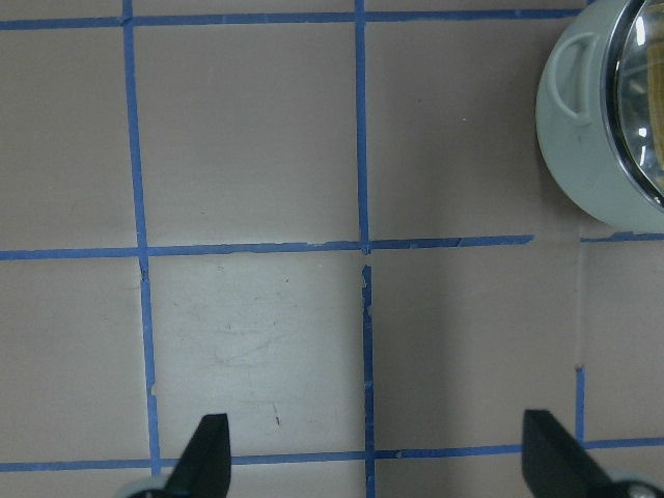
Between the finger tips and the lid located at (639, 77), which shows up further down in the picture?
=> The finger tips
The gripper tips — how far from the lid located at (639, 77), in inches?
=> Approx. 14.5 in
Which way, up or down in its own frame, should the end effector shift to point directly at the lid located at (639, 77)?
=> Up
